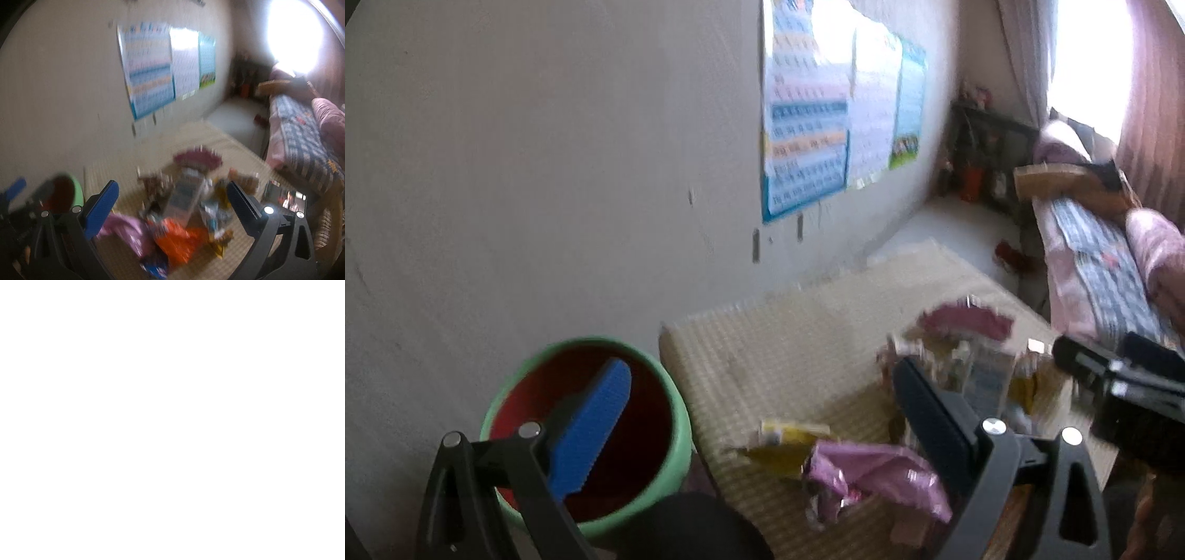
The camera is separated from the orange wrapper located at column 183, row 239 by 188mm.
From the camera, the surface at column 183, row 97 is more distant than the surface at column 126, row 41 by 568mm.
When the surface at column 126, row 243 and the surface at column 246, row 128 are compared by camera distance, the farther is the surface at column 246, row 128.
The depth at the surface at column 134, row 211 is 287mm.
Between the surface at column 186, row 165 and the surface at column 147, row 196, the object deeper in the scene is the surface at column 186, row 165.
